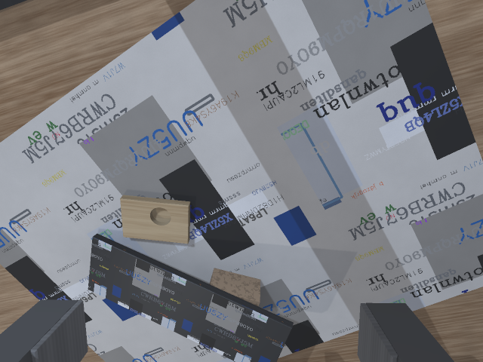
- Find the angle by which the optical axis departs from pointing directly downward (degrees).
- 26 degrees.
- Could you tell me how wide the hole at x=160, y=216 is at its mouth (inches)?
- 0.8 inches.
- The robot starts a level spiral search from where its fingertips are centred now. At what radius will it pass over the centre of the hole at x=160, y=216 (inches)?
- 5.0 inches.
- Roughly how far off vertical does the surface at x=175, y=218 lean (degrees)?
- 90 degrees.
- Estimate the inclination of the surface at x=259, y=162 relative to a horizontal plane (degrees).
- 0 degrees.
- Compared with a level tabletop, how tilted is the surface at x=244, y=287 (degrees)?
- 90 degrees.
